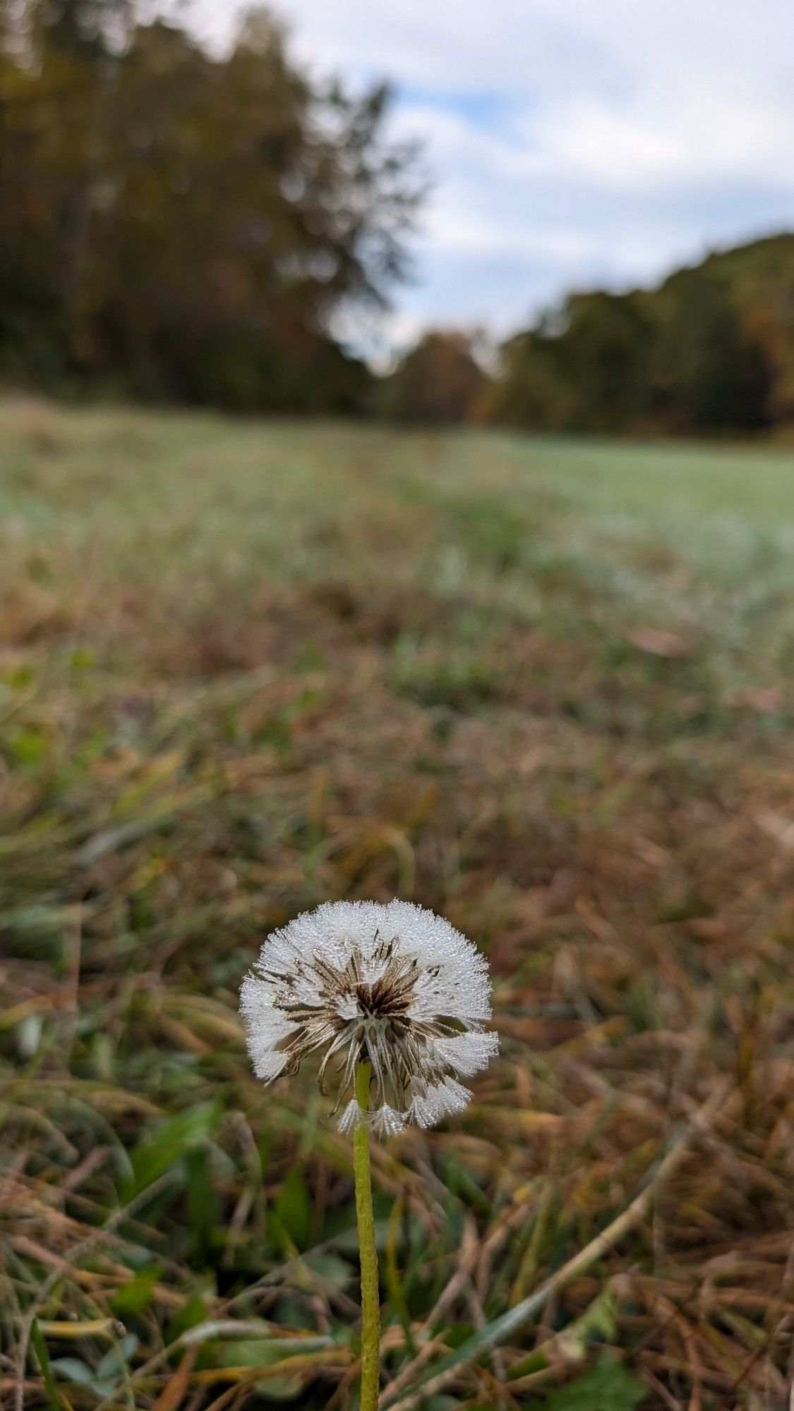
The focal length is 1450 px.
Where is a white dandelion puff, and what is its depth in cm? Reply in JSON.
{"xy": [373, 1009], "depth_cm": 21.6}
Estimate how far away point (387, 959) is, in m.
0.217
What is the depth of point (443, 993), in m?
0.217
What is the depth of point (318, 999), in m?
0.218
